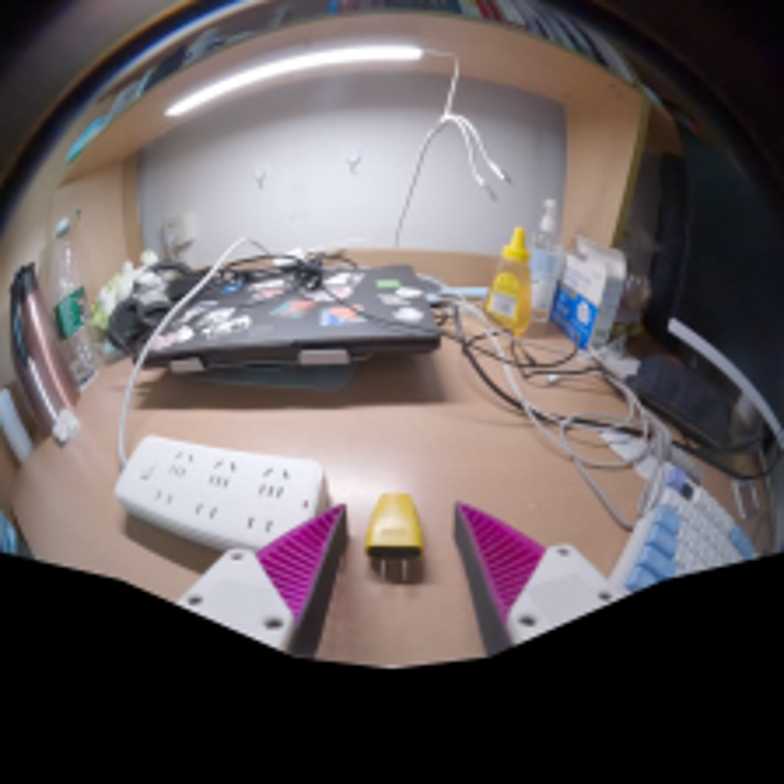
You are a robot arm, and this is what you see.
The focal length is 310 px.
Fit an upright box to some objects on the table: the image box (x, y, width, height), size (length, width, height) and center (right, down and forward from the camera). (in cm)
1. yellow power plug: [364, 494, 60, 87], [4.6, 3.0, 2.9], [0.1, 8.7, 16.9] cm

